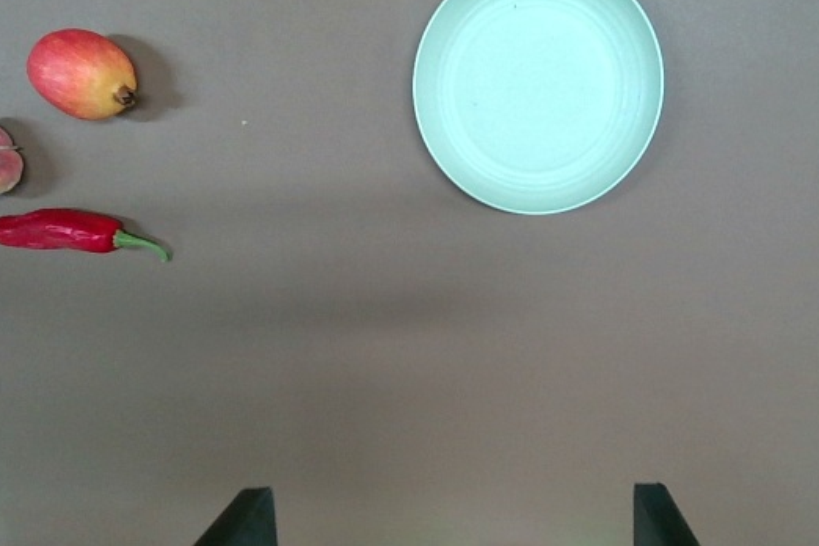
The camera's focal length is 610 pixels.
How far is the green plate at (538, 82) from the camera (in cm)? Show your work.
Actual size ≈ 22.5 cm
Edges: (411, 84), (664, 84)
Apparent size = 664 - 411 = 253 px
Depth = focal length * actual size / apparent size = 610 * 22.5 / 253 = 54.2 cm
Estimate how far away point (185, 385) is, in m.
0.663
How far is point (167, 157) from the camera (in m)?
0.594
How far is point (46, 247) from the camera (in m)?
0.596
